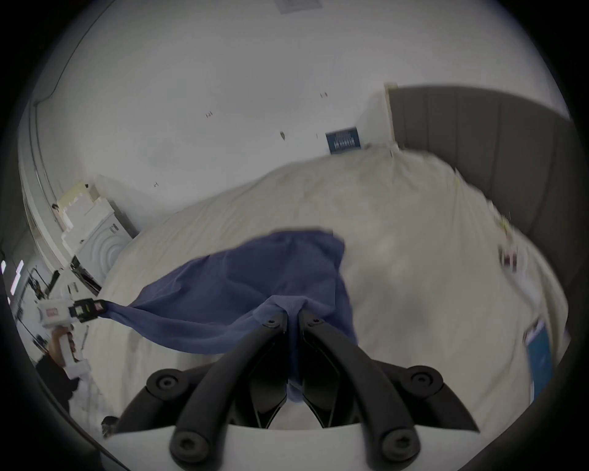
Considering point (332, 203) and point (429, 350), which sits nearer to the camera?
point (429, 350)

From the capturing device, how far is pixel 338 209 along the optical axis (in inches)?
17.23

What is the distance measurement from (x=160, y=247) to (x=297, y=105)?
3.228ft

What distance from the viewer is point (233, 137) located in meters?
0.833

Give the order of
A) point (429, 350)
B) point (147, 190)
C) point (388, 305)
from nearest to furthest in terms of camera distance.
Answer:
point (429, 350) → point (388, 305) → point (147, 190)

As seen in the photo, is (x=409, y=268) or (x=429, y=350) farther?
(x=409, y=268)

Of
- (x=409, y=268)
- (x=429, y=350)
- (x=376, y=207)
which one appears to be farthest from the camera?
(x=376, y=207)

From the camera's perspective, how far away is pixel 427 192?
1.178ft

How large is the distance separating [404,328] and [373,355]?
5.8 cm

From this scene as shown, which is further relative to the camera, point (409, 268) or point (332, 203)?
point (332, 203)

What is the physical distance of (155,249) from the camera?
2.279 feet

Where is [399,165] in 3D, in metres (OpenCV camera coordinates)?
(0.363, -0.244, 0.501)

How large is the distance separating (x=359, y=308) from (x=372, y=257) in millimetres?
101

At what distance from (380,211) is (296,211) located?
23.4cm

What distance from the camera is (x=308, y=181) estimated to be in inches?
25.00

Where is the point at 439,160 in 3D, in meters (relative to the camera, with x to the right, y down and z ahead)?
(0.447, -0.235, 0.383)

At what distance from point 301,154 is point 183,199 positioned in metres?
0.871

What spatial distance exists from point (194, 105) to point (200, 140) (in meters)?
0.218

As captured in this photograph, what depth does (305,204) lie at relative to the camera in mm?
512

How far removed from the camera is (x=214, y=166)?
3.072 feet

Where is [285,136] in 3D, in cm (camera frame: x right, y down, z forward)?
(-5.2, -53.7, 84.2)

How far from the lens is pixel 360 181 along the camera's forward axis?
509mm

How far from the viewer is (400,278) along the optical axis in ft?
0.807
